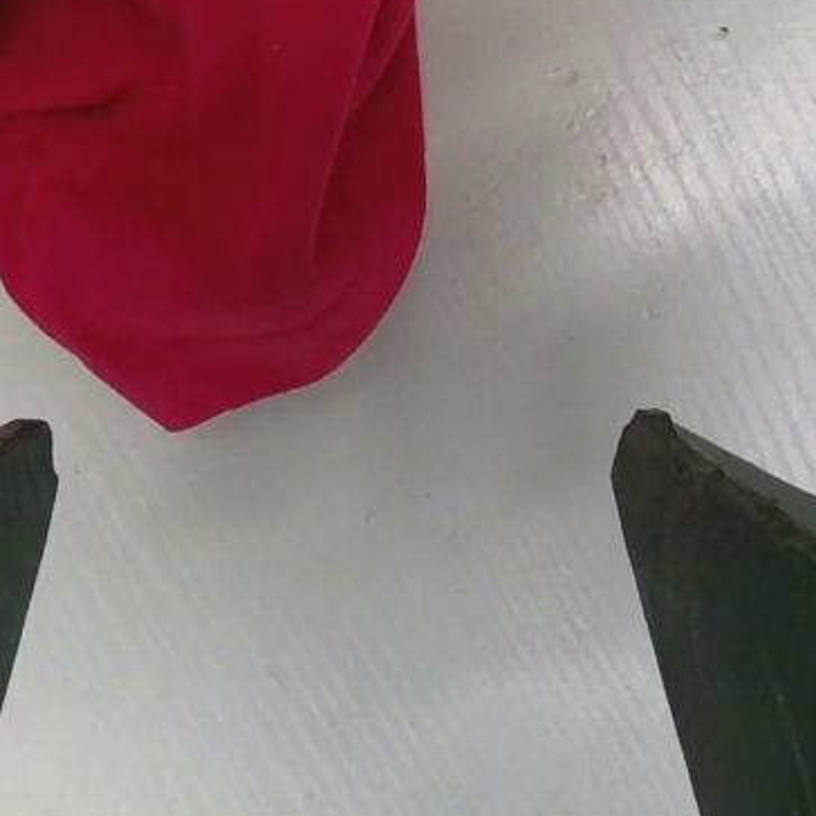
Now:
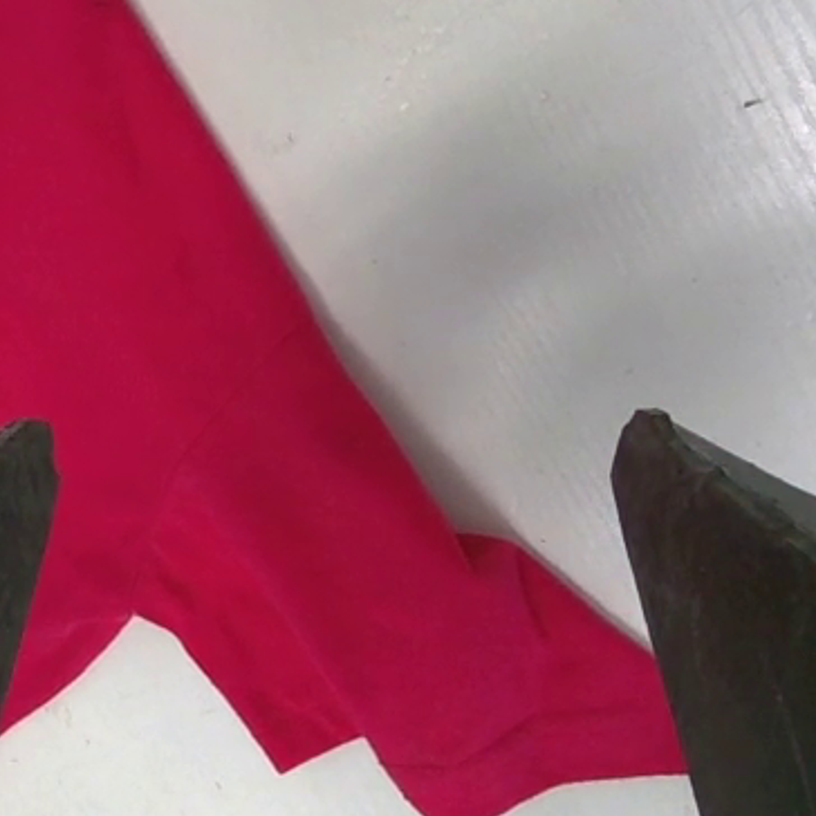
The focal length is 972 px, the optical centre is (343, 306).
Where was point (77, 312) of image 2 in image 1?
hidden
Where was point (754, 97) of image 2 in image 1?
out of view
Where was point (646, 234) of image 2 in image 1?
hidden
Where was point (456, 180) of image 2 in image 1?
[535, 408]
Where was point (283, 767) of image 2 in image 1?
out of view
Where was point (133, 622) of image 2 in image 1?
out of view
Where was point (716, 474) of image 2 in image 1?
on the gripper
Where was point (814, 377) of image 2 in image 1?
out of view
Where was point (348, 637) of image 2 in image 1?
out of view
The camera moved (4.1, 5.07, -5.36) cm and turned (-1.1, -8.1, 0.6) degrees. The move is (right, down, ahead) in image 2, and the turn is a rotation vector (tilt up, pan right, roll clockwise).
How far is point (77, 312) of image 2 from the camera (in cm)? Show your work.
In image 1: hidden, so can't triangulate
Estimated depth ≈ 29.9 cm
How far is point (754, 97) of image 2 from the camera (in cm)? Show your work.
In image 1: out of view, so can't triangulate
Estimated depth ≈ 22.9 cm
